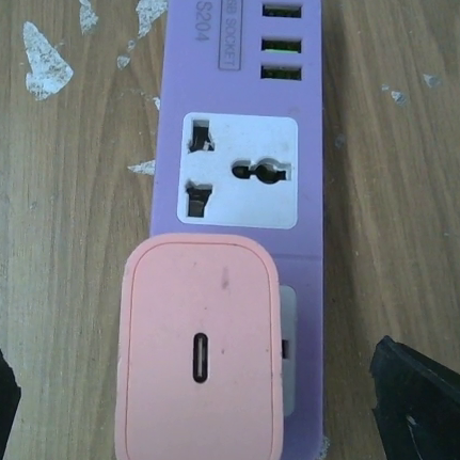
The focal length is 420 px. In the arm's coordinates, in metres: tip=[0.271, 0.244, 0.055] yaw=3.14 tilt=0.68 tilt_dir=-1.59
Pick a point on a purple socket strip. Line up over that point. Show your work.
Purple socket strip: at (310, 181)
Spot straight below the gripper: (193, 369)
Gap right in the image: about 0.034 m
Gap up in the image: about 0.049 m
Image right, in the arm's axes = (cos(yaw), sin(yaw)) = (cos(3.14), sin(3.14)) = (-1.000, 0.002)
Image up, in the arm's axes = (-sin(yaw), cos(yaw)) = (-0.002, -1.000)
Move = gap right * image right + gap up * image up = 0.034 * (-1.000, 0.002) + 0.049 * (-0.002, -1.000) = (-0.034, -0.049) m
Goal = tip + move = (0.271, 0.244) + (-0.034, -0.049) = (0.237, 0.195) m
Length of the move = sqrt((-0.034)^2 + (-0.049)^2) = 0.060 m
Lined up before moving (within 0.02 m)? 0.060 >= 0.02, so no
